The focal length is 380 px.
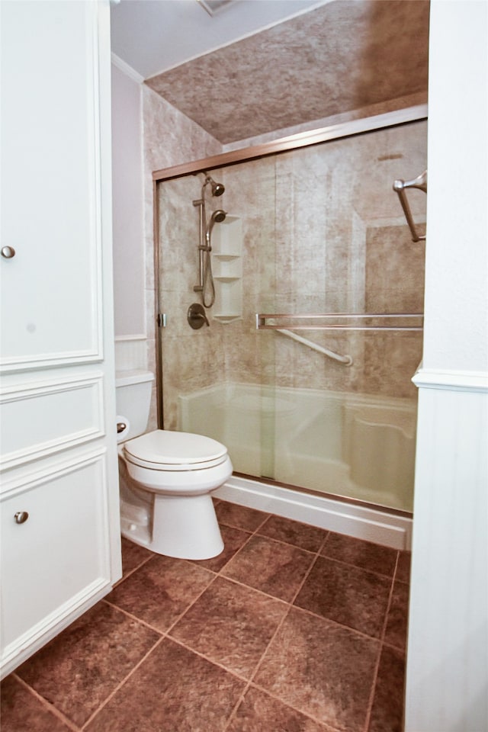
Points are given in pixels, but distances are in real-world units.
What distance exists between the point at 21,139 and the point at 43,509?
101cm

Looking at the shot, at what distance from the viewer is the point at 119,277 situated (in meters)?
1.96

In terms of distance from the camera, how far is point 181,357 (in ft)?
7.51

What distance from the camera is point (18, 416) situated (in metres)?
1.01

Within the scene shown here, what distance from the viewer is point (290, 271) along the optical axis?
2.10 meters

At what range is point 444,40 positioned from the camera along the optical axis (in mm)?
716

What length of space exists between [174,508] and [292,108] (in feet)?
7.72

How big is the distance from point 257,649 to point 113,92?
2.44 m

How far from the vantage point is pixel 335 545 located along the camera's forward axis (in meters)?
1.71

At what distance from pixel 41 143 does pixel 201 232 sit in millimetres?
1249

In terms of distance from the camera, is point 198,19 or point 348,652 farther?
point 198,19

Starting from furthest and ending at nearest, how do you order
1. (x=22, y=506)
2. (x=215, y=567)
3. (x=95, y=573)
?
(x=215, y=567) > (x=95, y=573) > (x=22, y=506)

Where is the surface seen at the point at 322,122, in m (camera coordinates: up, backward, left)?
(1.57, -2.44, -0.51)

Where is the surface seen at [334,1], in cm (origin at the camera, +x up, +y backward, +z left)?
(149, -154, -37)

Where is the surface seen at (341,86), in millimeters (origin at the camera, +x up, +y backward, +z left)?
(1538, -2078, -535)

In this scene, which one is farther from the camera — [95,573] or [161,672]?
[95,573]

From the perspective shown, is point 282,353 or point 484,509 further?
point 282,353

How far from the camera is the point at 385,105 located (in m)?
2.24

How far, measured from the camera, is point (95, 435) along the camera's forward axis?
4.12 ft

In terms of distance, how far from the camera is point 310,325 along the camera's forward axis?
203cm

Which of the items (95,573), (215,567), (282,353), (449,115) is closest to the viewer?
(449,115)

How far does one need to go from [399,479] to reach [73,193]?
175cm

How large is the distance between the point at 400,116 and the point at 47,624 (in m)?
2.21
